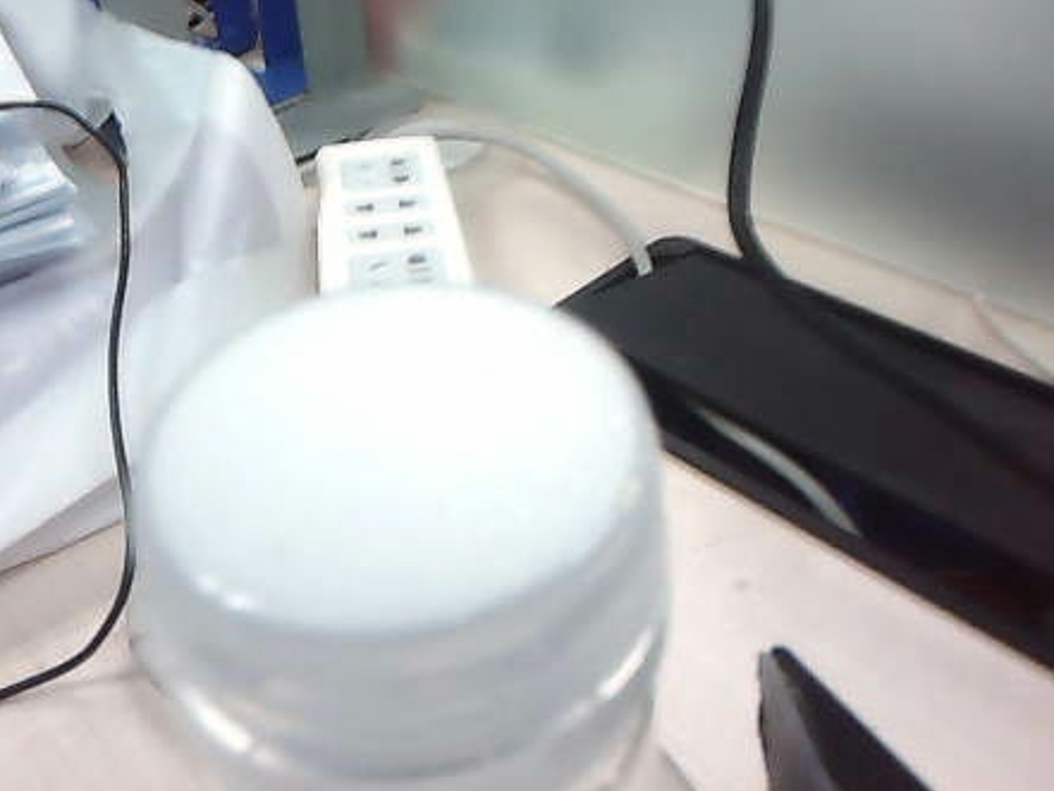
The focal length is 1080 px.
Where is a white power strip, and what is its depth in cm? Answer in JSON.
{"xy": [388, 228], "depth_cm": 41.7}
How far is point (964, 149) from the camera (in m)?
0.406
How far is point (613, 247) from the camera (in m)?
0.468
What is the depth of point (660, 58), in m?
0.491
